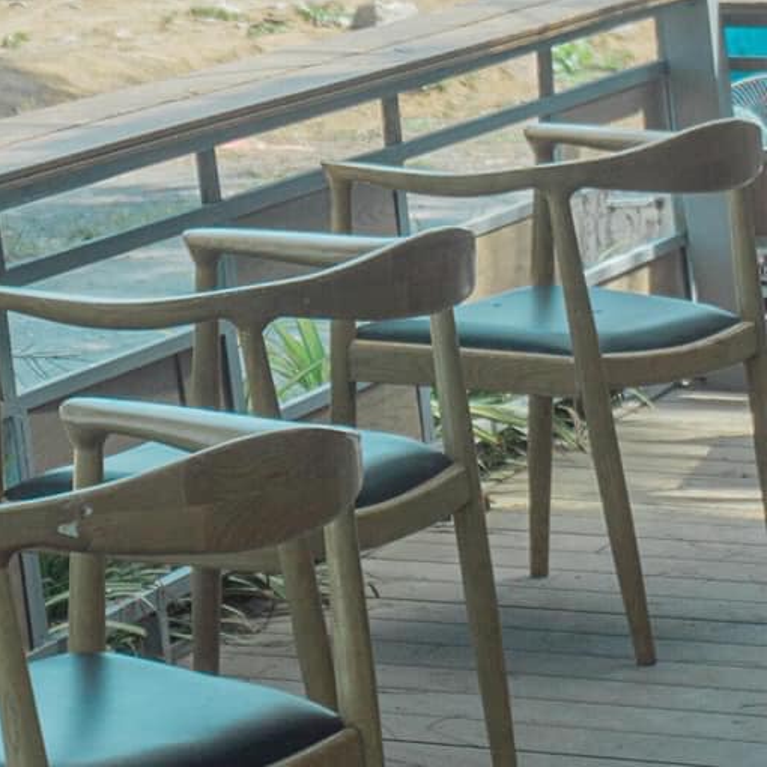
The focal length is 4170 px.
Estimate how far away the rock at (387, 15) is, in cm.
2200.0
